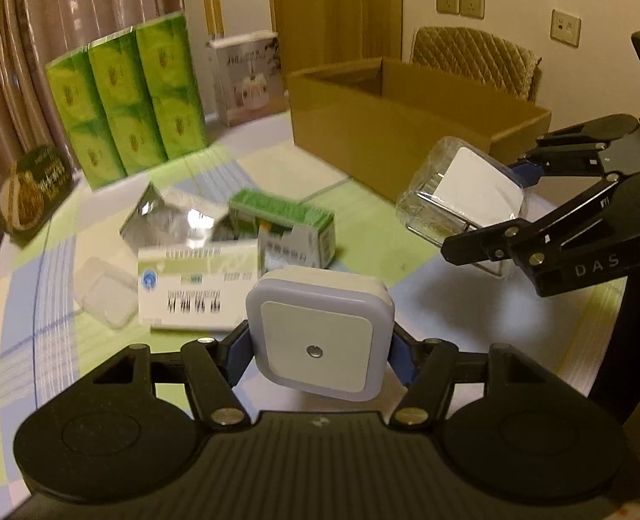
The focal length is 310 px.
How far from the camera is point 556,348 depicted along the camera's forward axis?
0.22 m

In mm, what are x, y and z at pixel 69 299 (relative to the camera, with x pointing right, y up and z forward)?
(-306, -52, 291)

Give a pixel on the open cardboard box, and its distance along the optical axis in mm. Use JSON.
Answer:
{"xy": [411, 122], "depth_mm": 279}

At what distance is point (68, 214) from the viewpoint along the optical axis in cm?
42.1

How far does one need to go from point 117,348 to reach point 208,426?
262 millimetres

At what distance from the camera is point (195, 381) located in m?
0.07

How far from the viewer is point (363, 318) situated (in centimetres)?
11.4

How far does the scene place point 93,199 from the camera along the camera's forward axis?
1.453ft

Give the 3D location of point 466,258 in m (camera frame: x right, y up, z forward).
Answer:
(0.081, 0.000, 0.161)

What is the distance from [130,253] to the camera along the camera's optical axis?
1.123 ft

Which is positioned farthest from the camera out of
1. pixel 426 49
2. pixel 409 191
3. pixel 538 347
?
pixel 426 49

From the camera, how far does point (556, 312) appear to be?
0.804 ft

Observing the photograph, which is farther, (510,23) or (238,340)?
(510,23)

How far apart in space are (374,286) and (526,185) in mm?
144

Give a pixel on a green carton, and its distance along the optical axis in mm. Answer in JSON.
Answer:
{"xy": [284, 218], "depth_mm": 282}

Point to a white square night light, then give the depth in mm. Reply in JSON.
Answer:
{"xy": [320, 338], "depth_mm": 123}

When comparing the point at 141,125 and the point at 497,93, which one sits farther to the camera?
the point at 141,125

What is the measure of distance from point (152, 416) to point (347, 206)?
347mm

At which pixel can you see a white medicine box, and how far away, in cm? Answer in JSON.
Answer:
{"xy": [196, 290], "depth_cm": 24.6}

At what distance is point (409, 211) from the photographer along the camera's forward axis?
181 millimetres

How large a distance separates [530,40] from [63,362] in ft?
3.65

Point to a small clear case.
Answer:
[101,290]
